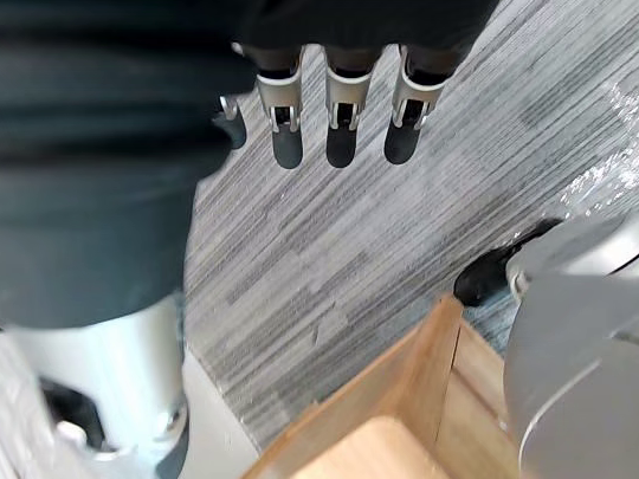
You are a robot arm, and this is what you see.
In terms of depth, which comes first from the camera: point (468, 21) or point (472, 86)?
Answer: point (468, 21)
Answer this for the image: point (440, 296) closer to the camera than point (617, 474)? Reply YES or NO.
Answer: NO.
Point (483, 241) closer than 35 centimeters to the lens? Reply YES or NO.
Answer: NO.
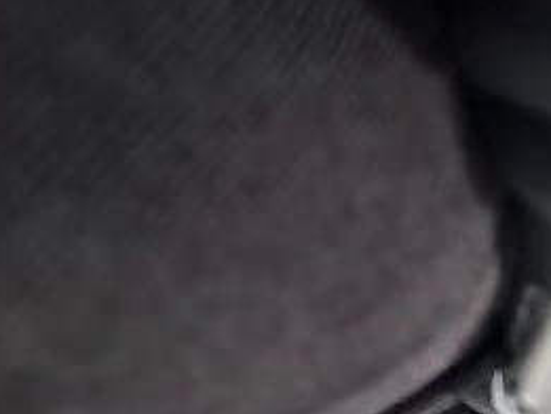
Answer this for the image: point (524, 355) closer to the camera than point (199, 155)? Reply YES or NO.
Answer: NO.
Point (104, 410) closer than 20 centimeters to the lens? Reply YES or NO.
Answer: YES.
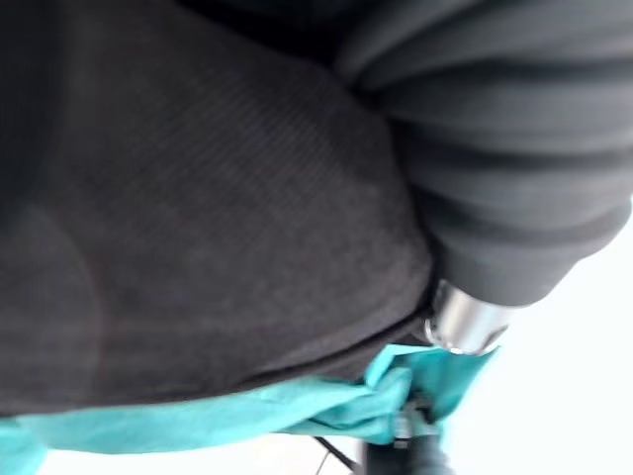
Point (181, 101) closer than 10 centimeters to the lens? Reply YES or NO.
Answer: YES.
